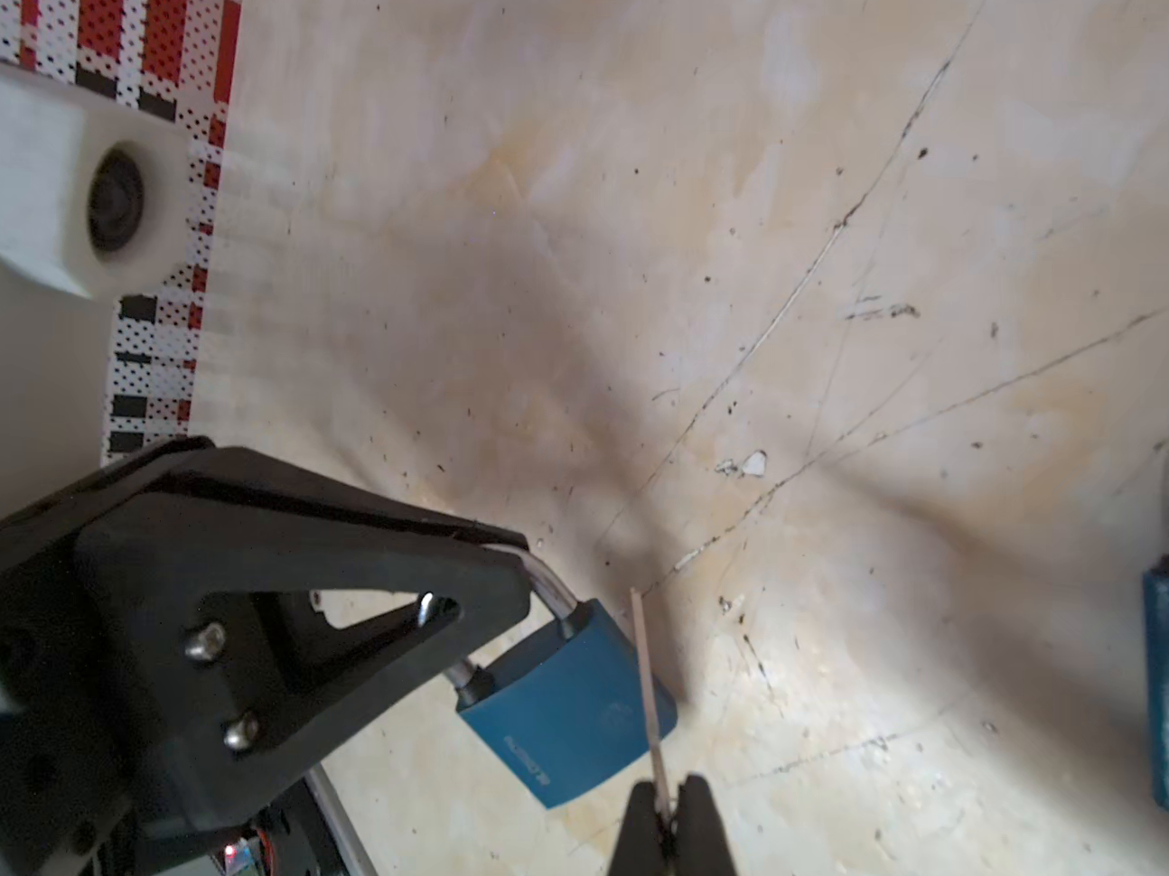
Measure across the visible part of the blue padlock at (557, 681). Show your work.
True span ≈ 4.3 cm
Edges: (488, 746), (618, 625)
Span in pixels = √((618 - 488)² + (746 - 625)²) = 178 px
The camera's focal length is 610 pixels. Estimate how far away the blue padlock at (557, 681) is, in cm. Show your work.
Depth = focal length · true span / span in pixels = 610 · 4.3 / 178 = 14.7 cm
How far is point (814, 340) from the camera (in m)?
0.144
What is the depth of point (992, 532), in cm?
12.0
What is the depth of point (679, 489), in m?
0.169
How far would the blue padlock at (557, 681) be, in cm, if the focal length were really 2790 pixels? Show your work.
Depth = focal length · true span / span in pixels = 2790 · 4.3 / 178 = 67.4 cm
